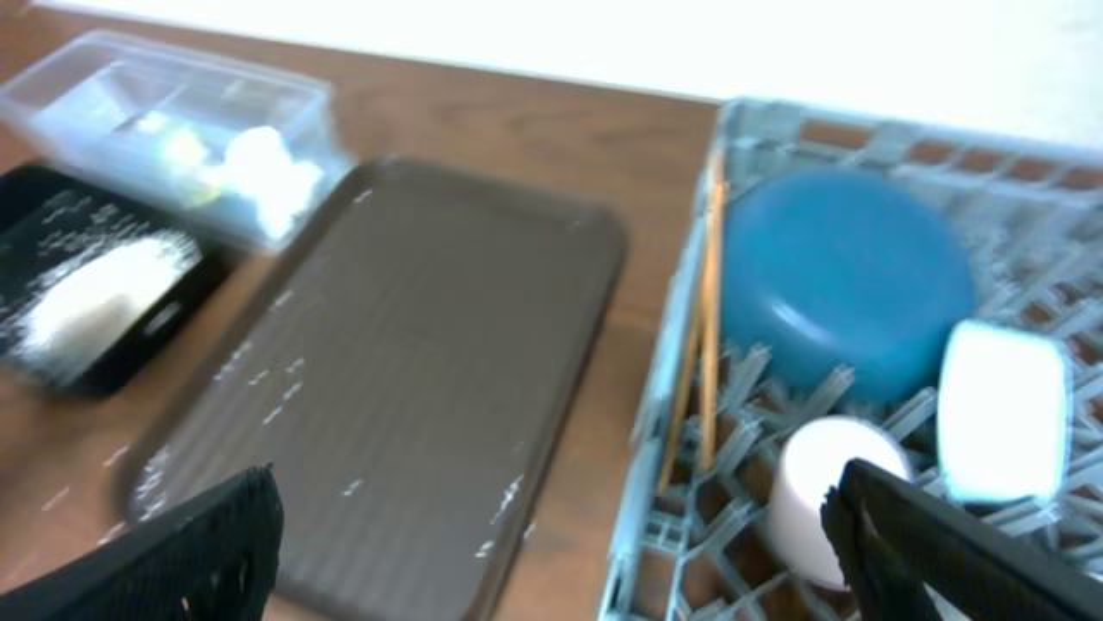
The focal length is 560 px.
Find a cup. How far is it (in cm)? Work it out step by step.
Position in the image: (1005, 385)
Endpoints: (996, 502), (1012, 329)
Span in the image = sqrt((1012 - 996)^2 + (502 - 329)^2) = 174 px
Real span ≈ 10.4 cm
Distance from the camera = focal length * real span / span in the image = 560 * 10.4 / 174 = 33.5 cm
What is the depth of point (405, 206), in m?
0.572
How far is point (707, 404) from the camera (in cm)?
39.5
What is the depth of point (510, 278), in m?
0.515
